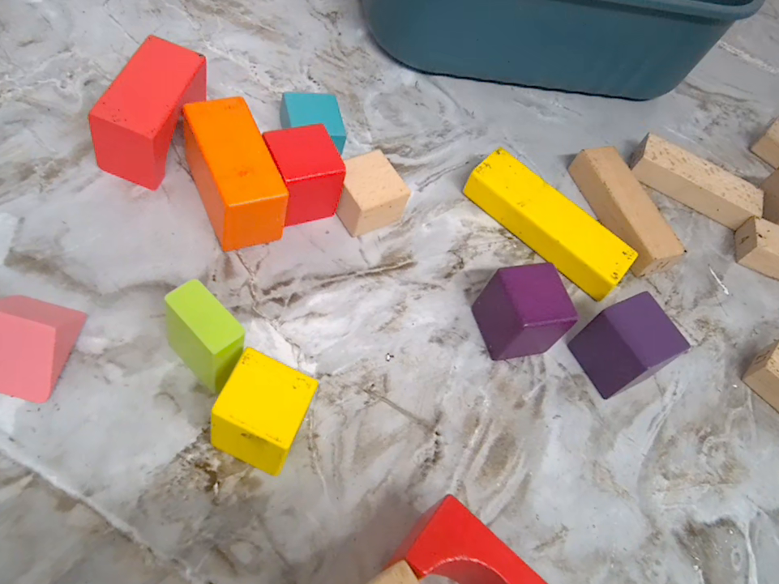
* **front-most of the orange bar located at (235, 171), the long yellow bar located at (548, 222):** orange bar
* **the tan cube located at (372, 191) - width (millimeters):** 32
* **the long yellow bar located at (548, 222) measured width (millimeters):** 32
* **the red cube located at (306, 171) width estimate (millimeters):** 29
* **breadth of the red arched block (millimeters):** 32
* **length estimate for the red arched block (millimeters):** 65
